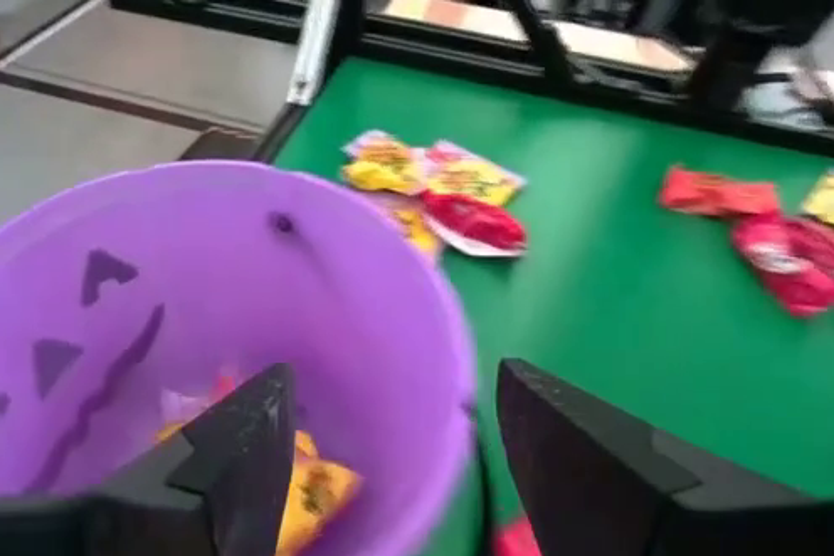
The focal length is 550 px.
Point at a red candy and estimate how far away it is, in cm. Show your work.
Position in the image: (804, 288)
Endpoints: (745, 219), (824, 307)
Size in pixels = sqrt((824 - 745)^2 + (307 - 219)^2) = 118 px
Physical size: about 8.3 cm
Distance from the camera = focal length * physical size / size in pixels = 550 * 8.3 / 118 = 38.7 cm
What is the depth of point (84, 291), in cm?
23.3
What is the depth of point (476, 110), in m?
0.513
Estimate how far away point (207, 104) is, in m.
2.004
